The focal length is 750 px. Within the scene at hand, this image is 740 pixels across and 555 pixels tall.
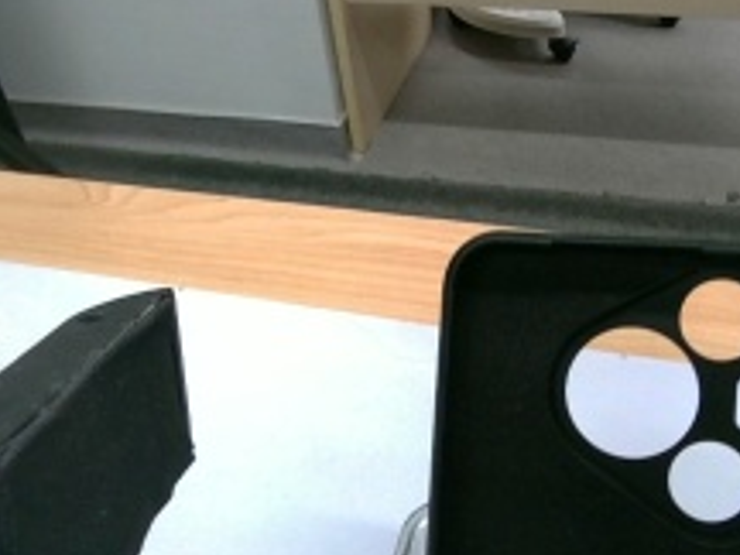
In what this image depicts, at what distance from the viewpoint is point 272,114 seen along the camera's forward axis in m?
1.581

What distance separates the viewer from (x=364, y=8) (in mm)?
1492

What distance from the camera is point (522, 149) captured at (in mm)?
1543

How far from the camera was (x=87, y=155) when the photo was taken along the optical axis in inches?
67.43

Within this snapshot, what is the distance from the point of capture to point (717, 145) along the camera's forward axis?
4.821 ft

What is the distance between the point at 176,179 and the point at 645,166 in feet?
3.164

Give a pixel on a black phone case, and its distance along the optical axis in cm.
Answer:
(614, 546), 15.5 cm

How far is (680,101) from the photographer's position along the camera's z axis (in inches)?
63.88

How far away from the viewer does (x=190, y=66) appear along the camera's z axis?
1.562 metres

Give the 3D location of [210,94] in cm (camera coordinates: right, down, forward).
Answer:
(-32.8, -38.4, 159.6)

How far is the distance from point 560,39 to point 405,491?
171.2 cm

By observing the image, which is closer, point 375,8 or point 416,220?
point 416,220

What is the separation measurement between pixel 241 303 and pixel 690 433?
22.8cm

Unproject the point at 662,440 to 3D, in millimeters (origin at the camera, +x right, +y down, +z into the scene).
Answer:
(107, 59, 261)

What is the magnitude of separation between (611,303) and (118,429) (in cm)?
11.1

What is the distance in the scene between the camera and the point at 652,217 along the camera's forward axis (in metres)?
1.328

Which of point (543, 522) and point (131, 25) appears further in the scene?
point (131, 25)
